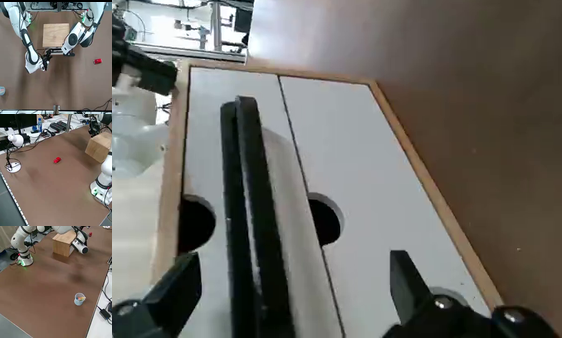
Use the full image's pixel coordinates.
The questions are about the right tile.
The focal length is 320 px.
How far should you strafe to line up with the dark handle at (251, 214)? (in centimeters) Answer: 2.5cm to the left
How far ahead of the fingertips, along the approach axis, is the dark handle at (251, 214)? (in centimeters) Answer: 1.0cm
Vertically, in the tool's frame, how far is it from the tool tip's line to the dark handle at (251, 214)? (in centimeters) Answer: 1.6cm up
